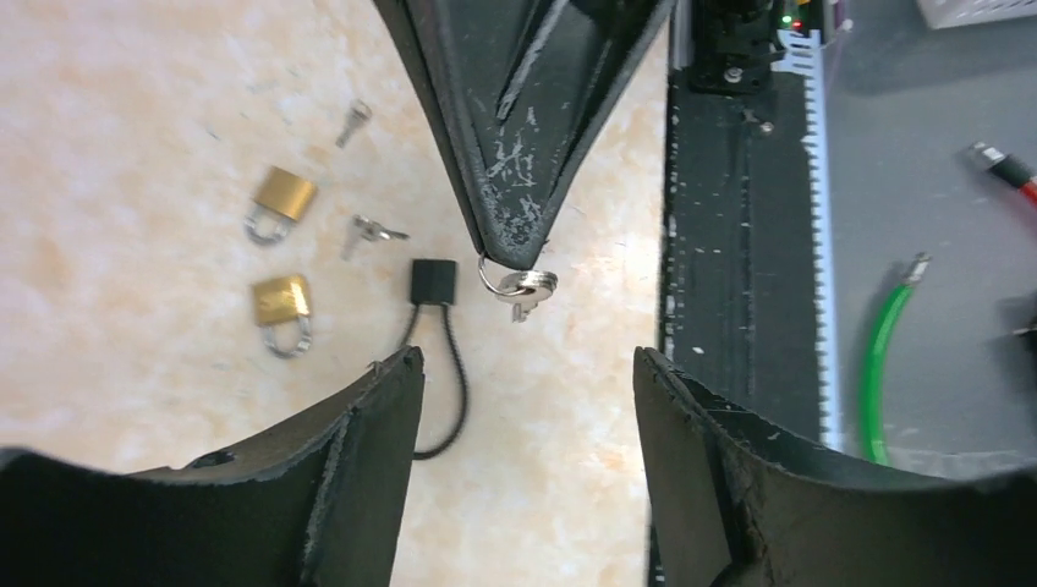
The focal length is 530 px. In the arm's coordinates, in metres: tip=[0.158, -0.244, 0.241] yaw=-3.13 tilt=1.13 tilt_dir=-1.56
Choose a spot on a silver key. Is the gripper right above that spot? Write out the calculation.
Silver key: pixel (531, 281)
Going straight down, the gripper lands at: (524, 404)
Gap right in the picture ≈ 0.000 m
Gap up in the picture ≈ 0.017 m
Picture right, in the arm's axes = (cos(yaw), sin(yaw)) = (cos(-3.13), sin(-3.13)) = (-1.000, -0.012)
Picture up, in the arm's axes = (-sin(yaw), cos(yaw)) = (0.012, -1.000)
Move = gap right × picture right + gap up × picture up = 0.000 × (-1.000, -0.012) + 0.017 × (0.012, -1.000) = (0.000, -0.017) m
Goal = tip + move = (0.158, -0.244) + (0.000, -0.017) = (0.158, -0.261) m
Distance to move = √(0.000² + (-0.017)²) = 0.017 m
Lined up (within 0.02 m)? 0.017 < 0.02, so yes
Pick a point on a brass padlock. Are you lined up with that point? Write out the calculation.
Brass padlock: pixel (286, 195)
Going straight down, the gripper lands at: (524, 404)
Gap right in the picture ≈ -0.178 m
Gap up in the picture ≈ 0.150 m
Picture right, in the arm's axes = (cos(yaw), sin(yaw)) = (cos(-3.13), sin(-3.13)) = (-1.000, -0.012)
Picture up, in the arm's axes = (-sin(yaw), cos(yaw)) = (0.012, -1.000)
Move = gap right × picture right + gap up × picture up = -0.178 × (-1.000, -0.012) + 0.150 × (0.012, -1.000) = (0.180, -0.148) m
Goal = tip + move = (0.158, -0.244) + (0.180, -0.148) = (0.338, -0.392) m
Distance to move = √(0.180² + (-0.148)²) = 0.233 m
Lined up (within 0.02 m)? 0.233 ≥ 0.02, so no
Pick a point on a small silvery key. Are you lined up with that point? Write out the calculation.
Small silvery key: pixel (368, 231)
Going straight down, the gripper lands at: (524, 404)
Gap right in the picture ≈ -0.120 m
Gap up in the picture ≈ 0.126 m
Picture right, in the arm's axes = (cos(yaw), sin(yaw)) = (cos(-3.13), sin(-3.13)) = (-1.000, -0.012)
Picture up, in the arm's axes = (-sin(yaw), cos(yaw)) = (0.012, -1.000)
Move = gap right × picture right + gap up × picture up = -0.120 × (-1.000, -0.012) + 0.126 × (0.012, -1.000) = (0.122, -0.125) m
Goal = tip + move = (0.158, -0.244) + (0.122, -0.125) = (0.280, -0.369) m
Distance to move = √(0.122² + (-0.125)²) = 0.175 m
Lined up (within 0.02 m)? 0.175 ≥ 0.02, so no
